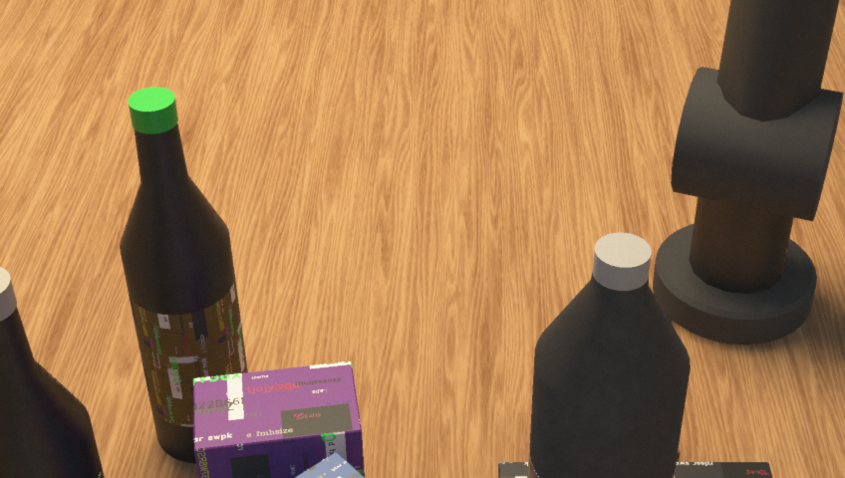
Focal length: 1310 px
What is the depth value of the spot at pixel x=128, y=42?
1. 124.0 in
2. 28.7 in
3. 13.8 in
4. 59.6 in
4.
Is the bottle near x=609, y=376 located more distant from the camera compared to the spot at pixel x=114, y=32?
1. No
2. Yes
1.
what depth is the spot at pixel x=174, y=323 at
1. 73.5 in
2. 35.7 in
2.
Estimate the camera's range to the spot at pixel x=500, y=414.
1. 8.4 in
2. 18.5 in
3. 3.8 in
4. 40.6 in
4.
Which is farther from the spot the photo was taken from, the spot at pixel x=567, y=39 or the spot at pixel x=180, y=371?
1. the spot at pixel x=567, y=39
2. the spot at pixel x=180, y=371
1.
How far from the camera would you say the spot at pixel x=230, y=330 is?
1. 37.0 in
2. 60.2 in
1.
